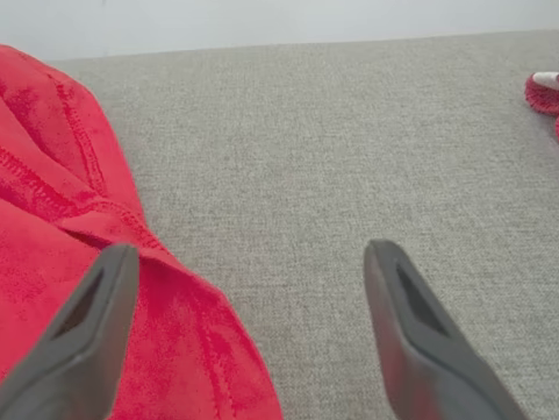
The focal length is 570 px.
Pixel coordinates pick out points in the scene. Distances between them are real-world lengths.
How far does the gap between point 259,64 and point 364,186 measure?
0.161 metres

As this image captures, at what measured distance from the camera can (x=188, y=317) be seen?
0.175 metres

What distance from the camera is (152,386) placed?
0.522 feet

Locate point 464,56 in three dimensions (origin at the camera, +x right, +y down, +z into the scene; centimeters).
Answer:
(11.9, -10.0, 37.7)

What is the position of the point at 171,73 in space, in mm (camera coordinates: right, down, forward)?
(-70, -86, 363)

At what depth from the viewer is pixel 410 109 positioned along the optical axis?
11.81 inches

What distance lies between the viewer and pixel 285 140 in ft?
0.905

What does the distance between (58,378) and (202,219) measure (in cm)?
15.1

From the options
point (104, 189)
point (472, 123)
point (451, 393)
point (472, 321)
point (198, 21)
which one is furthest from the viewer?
point (198, 21)

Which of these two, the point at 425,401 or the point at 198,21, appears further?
the point at 198,21

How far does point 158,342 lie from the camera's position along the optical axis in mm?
170

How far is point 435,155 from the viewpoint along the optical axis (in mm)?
262

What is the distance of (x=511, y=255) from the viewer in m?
0.207

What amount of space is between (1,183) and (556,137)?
0.246 metres

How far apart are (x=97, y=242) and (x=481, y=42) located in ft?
1.062

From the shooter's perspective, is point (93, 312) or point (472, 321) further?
point (472, 321)

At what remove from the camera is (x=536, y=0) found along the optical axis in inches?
23.12

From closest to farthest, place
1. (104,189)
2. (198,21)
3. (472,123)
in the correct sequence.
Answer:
(104,189)
(472,123)
(198,21)

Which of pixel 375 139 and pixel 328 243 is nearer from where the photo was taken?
pixel 328 243

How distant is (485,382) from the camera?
7.9cm

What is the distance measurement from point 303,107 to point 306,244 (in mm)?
114

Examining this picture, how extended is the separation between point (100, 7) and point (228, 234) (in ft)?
1.432

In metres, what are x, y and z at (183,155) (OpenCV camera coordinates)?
(-0.046, -0.026, 0.266)
